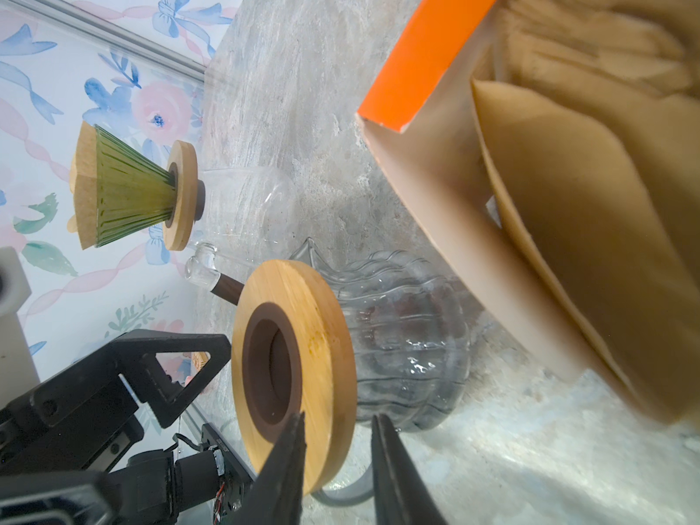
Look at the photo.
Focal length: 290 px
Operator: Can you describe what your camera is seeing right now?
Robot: My dark gripper is near a ribbed glass vessel with a round wooden ring on a mottled grey surface, beside an open box of brown papers, with another wooden-topped glass item and a floral-patterned backdrop behind.
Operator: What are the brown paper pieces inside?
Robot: An open cardboard box.
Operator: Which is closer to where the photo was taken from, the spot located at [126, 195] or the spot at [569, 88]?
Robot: The spot at [569, 88].
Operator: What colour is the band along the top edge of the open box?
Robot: The band along the box's edge is bright orange.
